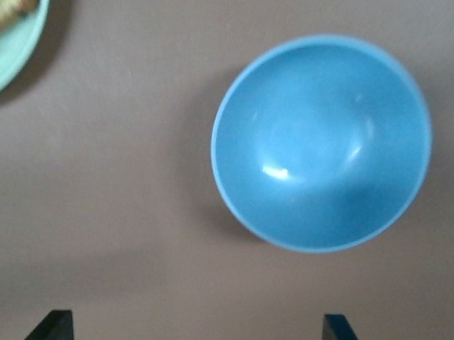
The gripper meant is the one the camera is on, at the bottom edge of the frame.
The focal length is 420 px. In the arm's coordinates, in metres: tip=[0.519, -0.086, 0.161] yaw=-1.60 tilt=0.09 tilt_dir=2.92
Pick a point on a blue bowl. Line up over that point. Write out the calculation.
Blue bowl: pixel (322, 136)
Where the gripper would land: (215, 218)
Error right in the picture ≈ 0.080 m
Error up in the picture ≈ 0.063 m
Picture right, in the arm's axes = (cos(yaw), sin(yaw)) = (cos(-1.60), sin(-1.60)) = (-0.029, -1.000)
Picture up, in the arm's axes = (-sin(yaw), cos(yaw)) = (1.000, -0.029)
Move = error right × picture right + error up × picture up = 0.080 × (-0.029, -1.000) + 0.063 × (1.000, -0.029) = (0.061, -0.082) m
Target = tip + move = (0.519, -0.086) + (0.061, -0.082) = (0.580, -0.168) m
Length of the move = √(0.061² + (-0.082)²) = 0.102 m
Lined up before moving (within 0.02 m)? 0.102 ≥ 0.02, so no
